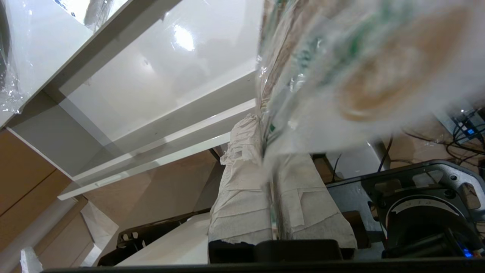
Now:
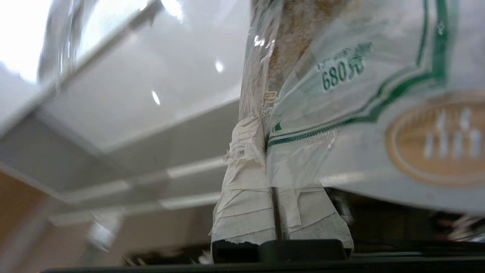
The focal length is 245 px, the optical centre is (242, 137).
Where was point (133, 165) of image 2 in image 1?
[137, 142]
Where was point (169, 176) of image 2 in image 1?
[166, 142]
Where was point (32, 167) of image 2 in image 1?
[51, 148]
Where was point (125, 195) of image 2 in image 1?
[128, 163]
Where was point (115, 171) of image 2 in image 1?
[121, 150]
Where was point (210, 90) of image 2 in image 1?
[204, 77]
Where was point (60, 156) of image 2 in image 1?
[75, 142]
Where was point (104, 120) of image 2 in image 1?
[117, 109]
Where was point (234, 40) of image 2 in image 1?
[223, 33]
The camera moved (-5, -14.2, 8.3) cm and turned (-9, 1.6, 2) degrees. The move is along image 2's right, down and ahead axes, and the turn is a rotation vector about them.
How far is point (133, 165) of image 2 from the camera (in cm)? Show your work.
Same point in image 1: (137, 142)
Lens distortion: small
With the camera's turn undone = (137, 142) rotated by (9, -1.6, -2) degrees = (127, 107)
Disparity in y = 107 - 165 = -58 px
Pixels from centre = 107 - 137 = -30 px
Depth = (focal length · move down - pixels from centre · move ahead) / disparity = (245 · (-14.2) - (-30) · 8.3) / (-58) = (-3479 - (-249)) / (-58) = -3230 / (-58) = 55.7 cm
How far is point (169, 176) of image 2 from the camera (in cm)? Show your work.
Same point in image 1: (166, 142)
Lens distortion: small
With the camera's turn undone = (166, 142) rotated by (9, -1.6, -2) degrees = (157, 106)
Disparity in y = 106 - 176 = -70 px
Pixels from centre = 106 - 137 = -31 px
Depth = (focal length · move down - pixels from centre · move ahead) / disparity = (245 · (-14.2) - (-31) · 8.3) / (-70) = (-3479 - (-257.3)) / (-70) = -3221.7 / (-70) = 46.0 cm
